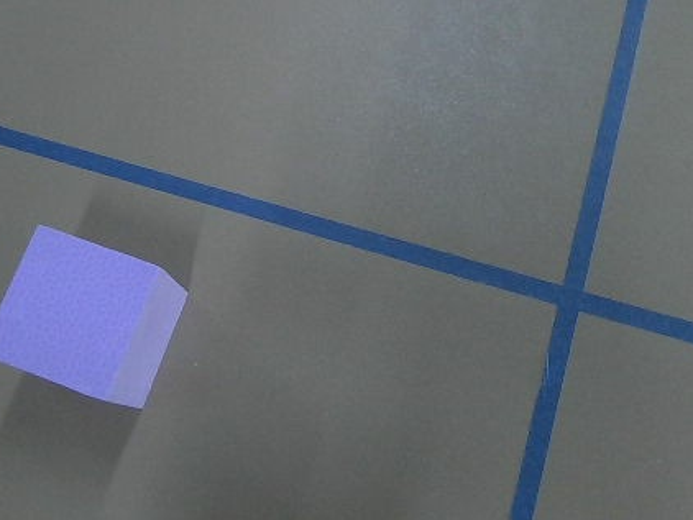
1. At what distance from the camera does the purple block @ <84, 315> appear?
32.0 centimetres
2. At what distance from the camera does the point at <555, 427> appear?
37.0 centimetres
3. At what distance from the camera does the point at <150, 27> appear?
41.8 centimetres
